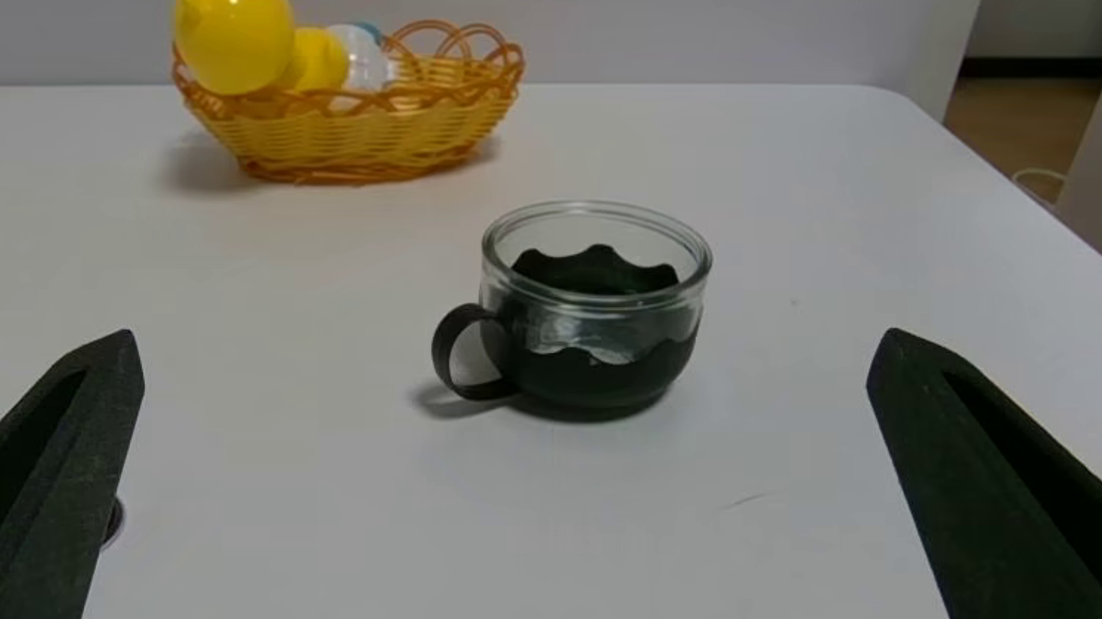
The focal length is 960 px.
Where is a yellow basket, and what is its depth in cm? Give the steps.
Location: (316, 135)
Edge pixels: (208, 129), (518, 84)
Apparent size = √((518 - 208)² + (129 - 84)²) = 313 px
Actual size ≈ 15.8 cm
Distance = focal length × actual size / apparent size = 960 × 15.8 / 313 = 48.5 cm
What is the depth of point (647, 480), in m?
0.305
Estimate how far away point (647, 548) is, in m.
0.281
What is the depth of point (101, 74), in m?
0.637
